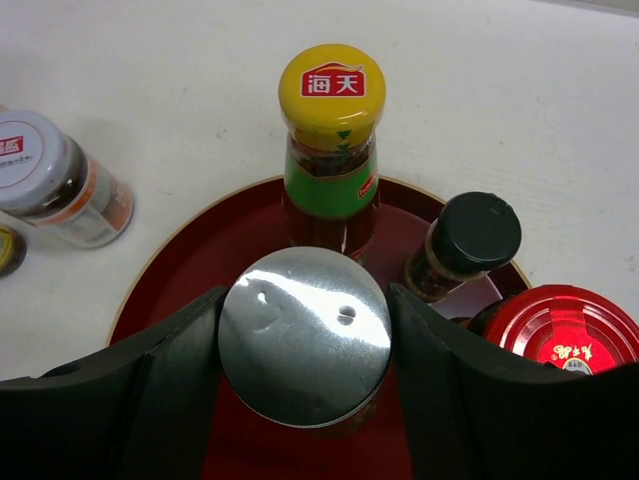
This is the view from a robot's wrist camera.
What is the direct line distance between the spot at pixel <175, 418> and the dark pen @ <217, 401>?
not found
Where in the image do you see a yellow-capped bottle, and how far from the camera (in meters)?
<329, 130>, 0.115 m
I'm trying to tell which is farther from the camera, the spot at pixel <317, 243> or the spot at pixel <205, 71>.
the spot at pixel <205, 71>
